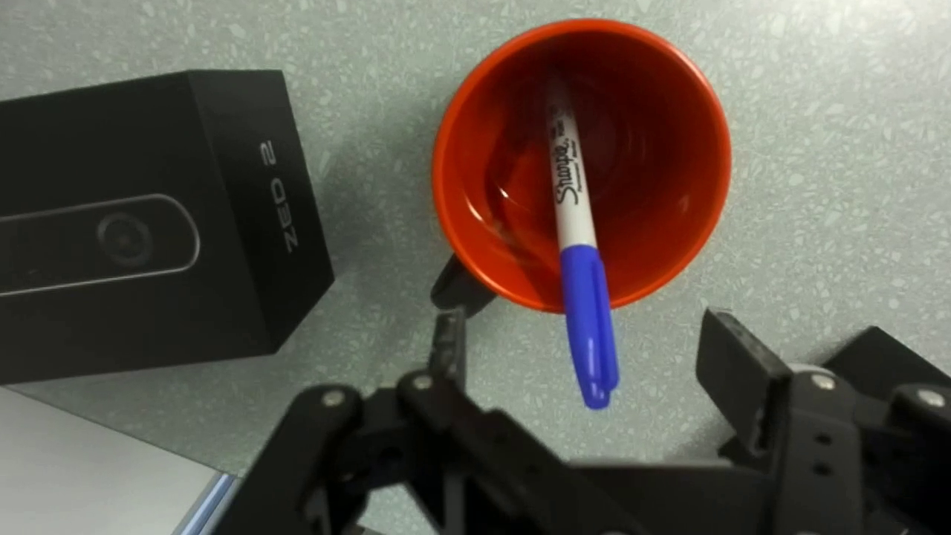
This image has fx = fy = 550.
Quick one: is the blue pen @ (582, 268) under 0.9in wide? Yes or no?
yes

